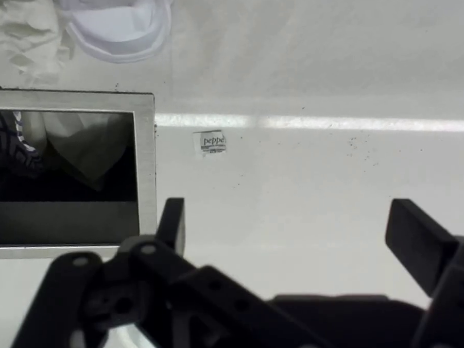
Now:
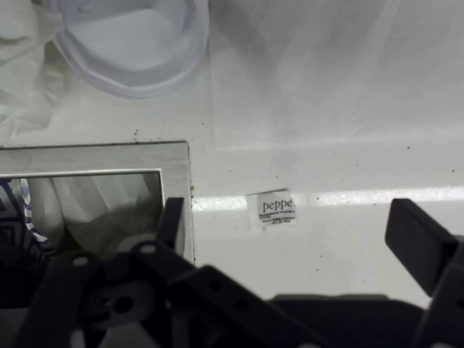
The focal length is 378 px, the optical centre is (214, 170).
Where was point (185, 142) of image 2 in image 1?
[151, 93]
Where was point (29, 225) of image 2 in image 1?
[20, 138]
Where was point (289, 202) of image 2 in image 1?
[222, 139]
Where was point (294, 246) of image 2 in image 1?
[224, 167]
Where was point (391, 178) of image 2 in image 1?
[291, 125]
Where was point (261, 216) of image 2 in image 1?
[202, 147]
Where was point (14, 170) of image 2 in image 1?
[26, 105]
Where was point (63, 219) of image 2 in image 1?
[46, 132]
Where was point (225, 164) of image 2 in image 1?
[179, 111]
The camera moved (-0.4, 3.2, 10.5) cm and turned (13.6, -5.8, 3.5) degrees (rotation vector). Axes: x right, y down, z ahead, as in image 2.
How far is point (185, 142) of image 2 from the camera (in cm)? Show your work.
Match in image 1: (151, 93)
Lens distortion: small
Corrected for the turn = (151, 93) rotated by (-13.6, 5.8, -3.5) degrees = (189, 187)
Disparity in y = 187 - 142 = 45 px
Pixels from centre = 187 - 170 = 17 px
Depth = (focal length * move down - pixels from centre * move ahead) / disparity = (378 * 3.2 - 17 * 10.5) / 45 = (1209.6 - 178.5) / 45 = 1031.1 / 45 = 22.9 cm
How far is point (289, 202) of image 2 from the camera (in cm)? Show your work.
Match in image 1: (222, 139)
Lens distortion: small
Corrected for the turn = (222, 139) rotated by (-13.6, 5.8, -3.5) degrees = (262, 228)
Disparity in x = 262 - 289 = -27 px
Pixels from centre = 262 - 214 = 48 px
Depth = (focal length * move right - pixels from centre * move ahead) / disparity = (378 * (-0.4) - 48 * 10.5) / (-27) = (-151.2 - 504) / (-27) = -655.2 / (-27) = 24.3 cm
